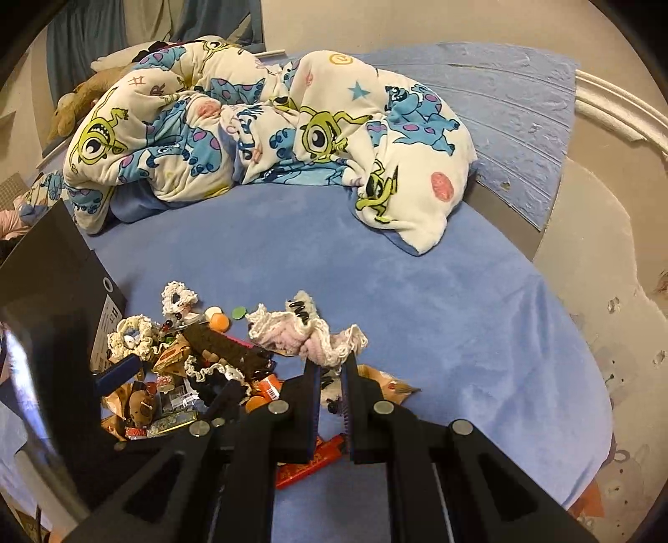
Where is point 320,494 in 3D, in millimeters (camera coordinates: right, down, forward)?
(-8, 178, 168)

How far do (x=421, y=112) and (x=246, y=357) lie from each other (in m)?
0.620

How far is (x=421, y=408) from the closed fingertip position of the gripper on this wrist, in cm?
14.1

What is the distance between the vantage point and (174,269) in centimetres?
40.8

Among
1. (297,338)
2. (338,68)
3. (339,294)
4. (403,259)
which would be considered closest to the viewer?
(297,338)

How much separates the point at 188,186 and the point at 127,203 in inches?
9.35

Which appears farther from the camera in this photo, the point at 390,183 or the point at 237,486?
the point at 390,183

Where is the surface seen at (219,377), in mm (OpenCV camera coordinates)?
(-100, 81, 208)

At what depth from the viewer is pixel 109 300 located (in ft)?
0.984

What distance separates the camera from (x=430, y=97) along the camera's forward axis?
0.482 metres

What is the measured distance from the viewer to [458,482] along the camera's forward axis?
1.91 inches

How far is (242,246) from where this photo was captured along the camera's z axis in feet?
1.396

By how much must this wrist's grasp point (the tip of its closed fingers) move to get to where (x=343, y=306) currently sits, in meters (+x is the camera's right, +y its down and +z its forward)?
(0.016, -0.014, 0.178)

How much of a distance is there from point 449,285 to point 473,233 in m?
0.147

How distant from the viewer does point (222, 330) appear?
11.57 inches

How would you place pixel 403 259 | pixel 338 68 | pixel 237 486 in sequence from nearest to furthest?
pixel 237 486 < pixel 403 259 < pixel 338 68

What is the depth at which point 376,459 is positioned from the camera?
65mm

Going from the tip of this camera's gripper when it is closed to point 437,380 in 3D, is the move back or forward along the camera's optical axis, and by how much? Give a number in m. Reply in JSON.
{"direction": "forward", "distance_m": 0.097}

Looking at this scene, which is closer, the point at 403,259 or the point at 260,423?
the point at 260,423

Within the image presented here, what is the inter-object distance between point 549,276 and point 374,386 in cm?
54.4

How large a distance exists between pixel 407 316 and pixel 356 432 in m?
0.229

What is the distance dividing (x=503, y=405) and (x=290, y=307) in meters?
0.247

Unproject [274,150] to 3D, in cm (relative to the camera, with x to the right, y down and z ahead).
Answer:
(-14.7, -36.3, 60.0)

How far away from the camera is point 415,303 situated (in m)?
0.295

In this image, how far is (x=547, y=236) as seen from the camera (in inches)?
14.93

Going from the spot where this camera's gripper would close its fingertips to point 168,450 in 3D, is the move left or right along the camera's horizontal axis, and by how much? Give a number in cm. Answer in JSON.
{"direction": "left", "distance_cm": 4.8}

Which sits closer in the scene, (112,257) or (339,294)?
(339,294)
